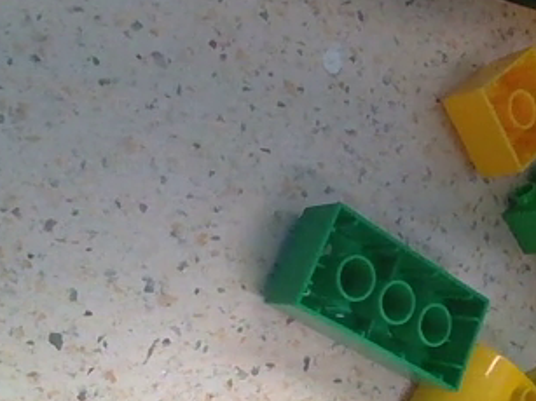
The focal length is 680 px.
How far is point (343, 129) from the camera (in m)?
0.215
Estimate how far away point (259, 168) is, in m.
0.200
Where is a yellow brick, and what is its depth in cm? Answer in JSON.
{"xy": [507, 112], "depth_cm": 22.5}
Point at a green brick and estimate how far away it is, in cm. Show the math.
Position in the image: (348, 278)
Endpoints: (285, 241), (472, 346)
Apparent span = sqrt((472 - 285)^2 + (346 - 241)^2) = 214 px
Physical span ≈ 6.7 cm
Distance = focal length * physical span / apparent span = 680 * 6.7 / 214 = 21.3 cm
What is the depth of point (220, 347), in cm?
19.3
